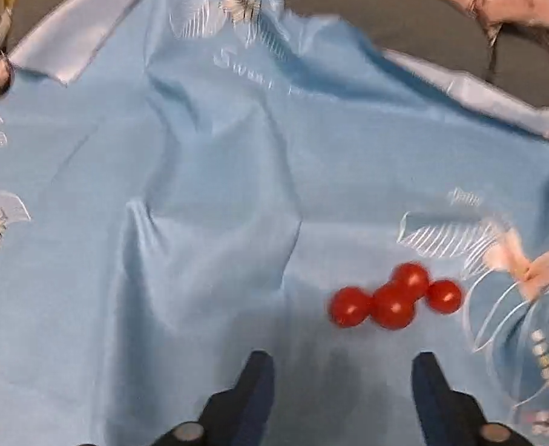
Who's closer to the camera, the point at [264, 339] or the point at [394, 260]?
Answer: point at [264, 339]
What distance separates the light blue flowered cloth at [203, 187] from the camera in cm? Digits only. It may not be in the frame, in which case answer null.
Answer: 28.4
